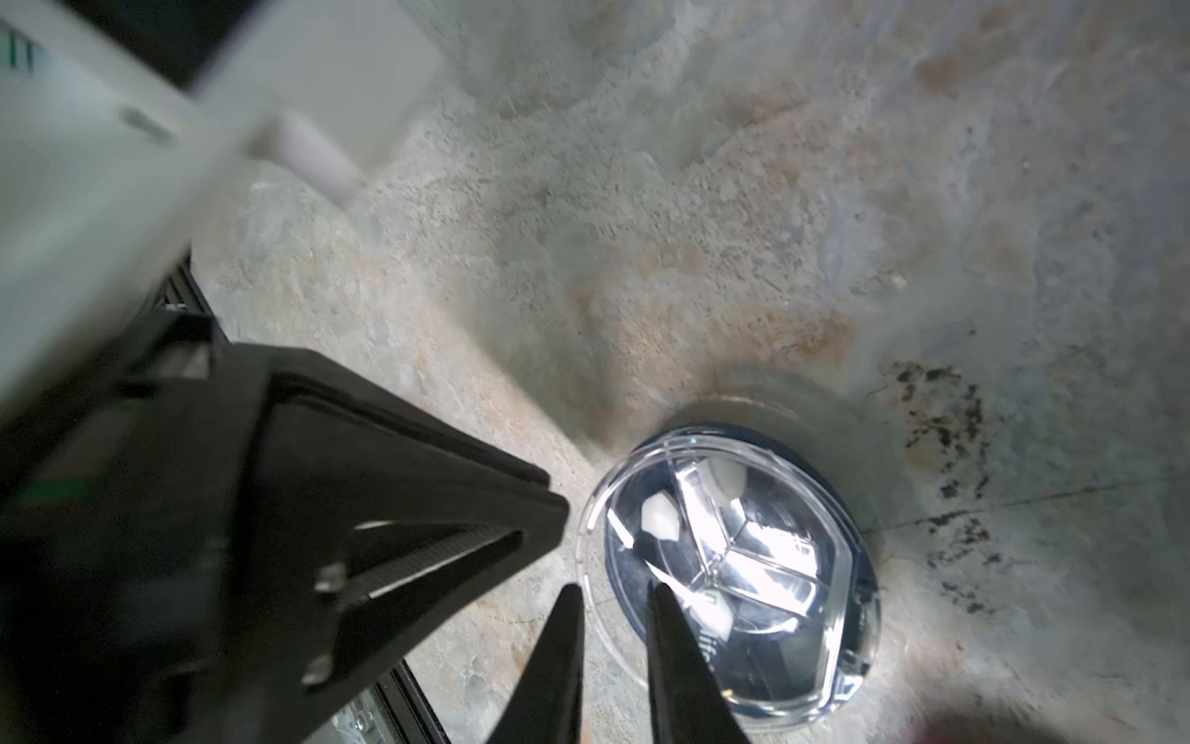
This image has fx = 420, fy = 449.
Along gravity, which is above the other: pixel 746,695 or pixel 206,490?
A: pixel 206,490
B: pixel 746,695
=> A
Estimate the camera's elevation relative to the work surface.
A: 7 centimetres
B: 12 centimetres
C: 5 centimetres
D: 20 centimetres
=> B
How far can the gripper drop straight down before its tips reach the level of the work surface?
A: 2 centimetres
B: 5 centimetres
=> B
